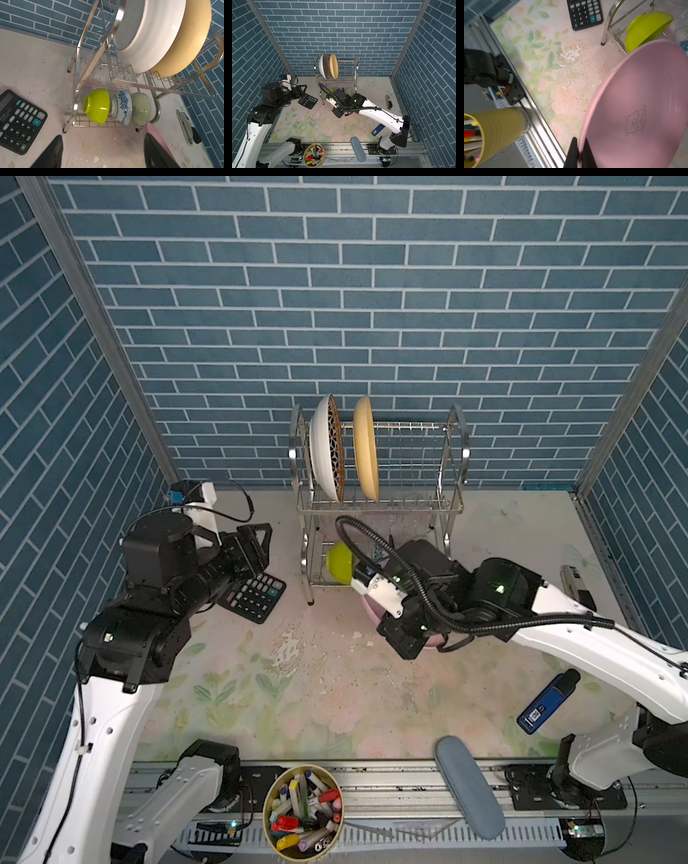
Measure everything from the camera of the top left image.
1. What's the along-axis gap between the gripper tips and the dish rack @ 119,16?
0.157 meters in the pointing direction.
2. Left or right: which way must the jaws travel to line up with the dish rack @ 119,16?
right
